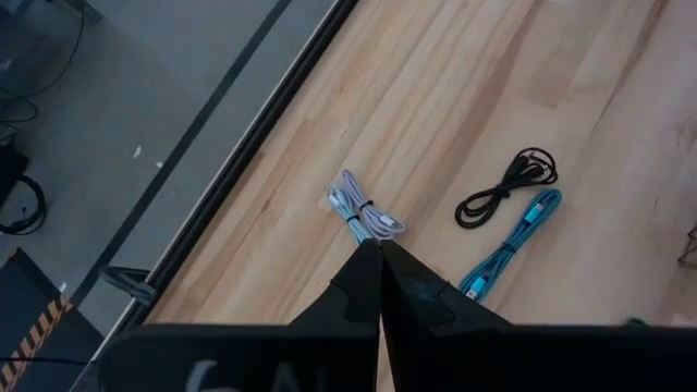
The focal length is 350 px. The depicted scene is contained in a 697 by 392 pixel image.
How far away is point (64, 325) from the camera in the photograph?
1598mm

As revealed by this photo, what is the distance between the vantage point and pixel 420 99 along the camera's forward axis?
1.610ft

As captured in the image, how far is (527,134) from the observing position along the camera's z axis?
1.433ft

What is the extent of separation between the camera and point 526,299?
384 millimetres

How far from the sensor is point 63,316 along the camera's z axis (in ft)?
5.299

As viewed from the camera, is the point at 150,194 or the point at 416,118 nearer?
the point at 416,118

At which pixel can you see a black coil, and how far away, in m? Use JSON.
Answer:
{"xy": [506, 187], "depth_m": 0.415}

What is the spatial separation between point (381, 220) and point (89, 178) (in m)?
1.998

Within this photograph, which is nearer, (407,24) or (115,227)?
(407,24)

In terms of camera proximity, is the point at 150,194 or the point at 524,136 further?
the point at 150,194

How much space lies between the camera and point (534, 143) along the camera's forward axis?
43.1 cm

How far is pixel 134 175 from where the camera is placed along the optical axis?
5.768 ft

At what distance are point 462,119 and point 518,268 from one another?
7.92 inches

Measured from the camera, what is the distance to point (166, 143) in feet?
5.801

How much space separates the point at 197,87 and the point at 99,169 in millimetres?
676

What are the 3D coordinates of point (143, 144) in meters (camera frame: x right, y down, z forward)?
(-1.073, -0.285, 1.807)

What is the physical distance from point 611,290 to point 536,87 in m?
0.257

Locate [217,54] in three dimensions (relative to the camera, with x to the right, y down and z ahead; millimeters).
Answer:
(-712, -769, 1866)
